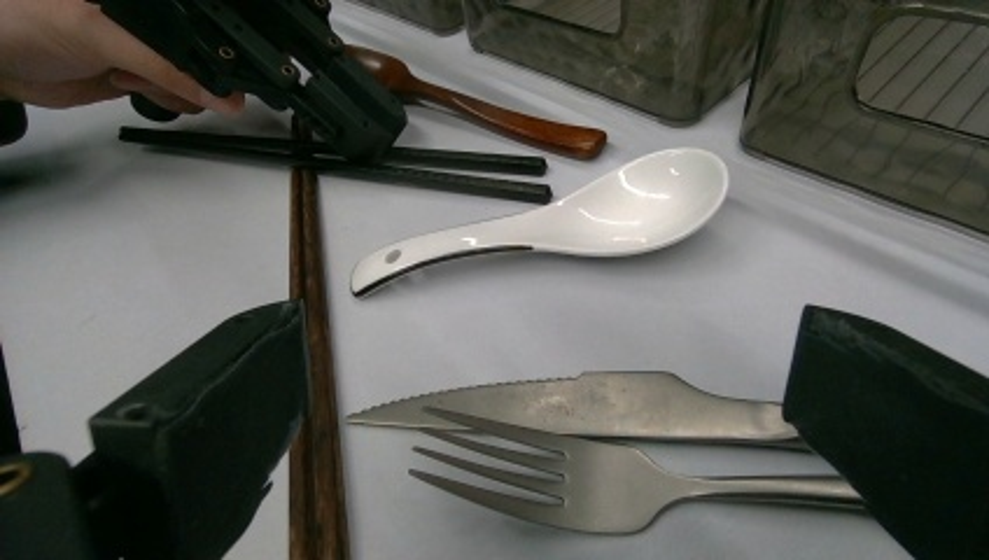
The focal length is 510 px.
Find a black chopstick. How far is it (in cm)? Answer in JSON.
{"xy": [509, 164], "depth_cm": 21.4}
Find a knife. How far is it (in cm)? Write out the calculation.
Location: (637, 404)
Endpoints: (577, 434), (580, 376)
Size in the image = sqrt((580 - 577)^2 + (434 - 376)^2) = 58 px
Actual size ≈ 1.7 cm
Depth = focal length * actual size / size in the image = 510 * 1.7 / 58 = 14.9 cm
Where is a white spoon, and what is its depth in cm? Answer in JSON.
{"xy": [649, 204], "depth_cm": 17.5}
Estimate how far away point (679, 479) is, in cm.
12.5
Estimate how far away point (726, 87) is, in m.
0.218
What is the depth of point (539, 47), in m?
0.251
